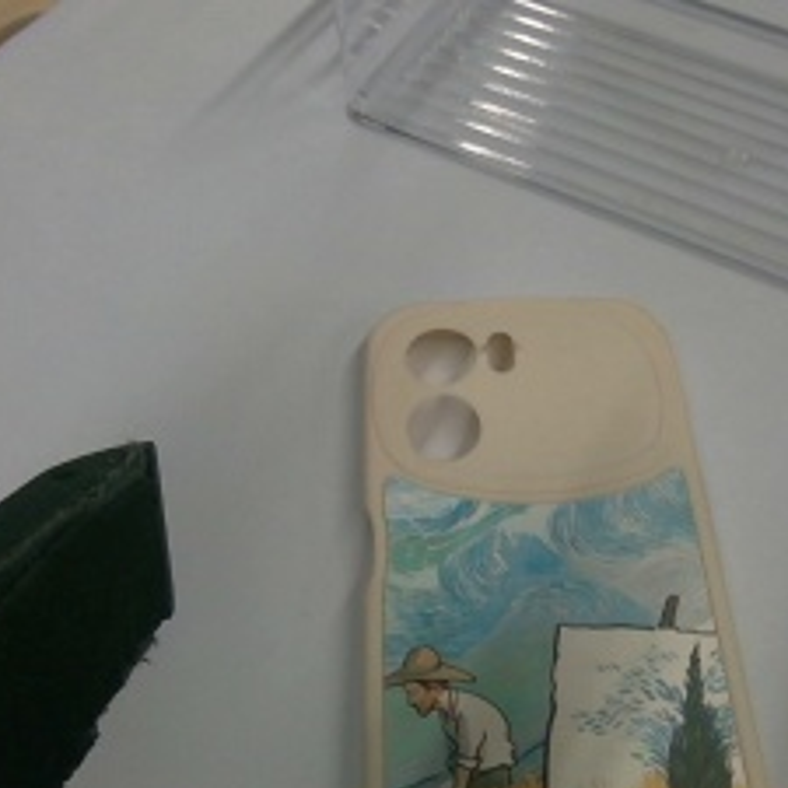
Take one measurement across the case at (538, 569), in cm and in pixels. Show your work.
Physical span ≈ 8.0 cm
Edges: (372, 569), (719, 569)
Span in pixels = 719 − 372 = 347 px
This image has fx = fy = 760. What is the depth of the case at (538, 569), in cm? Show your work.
Depth = focal length × physical span / span in pixels = 760 × 8.0 / 347 = 17.5 cm
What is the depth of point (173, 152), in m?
0.244
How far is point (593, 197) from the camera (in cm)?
24.3
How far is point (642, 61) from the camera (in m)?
0.276
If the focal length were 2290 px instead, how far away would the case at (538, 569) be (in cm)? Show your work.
Depth = focal length × physical span / span in pixels = 2290 × 8.0 / 347 = 52.8 cm
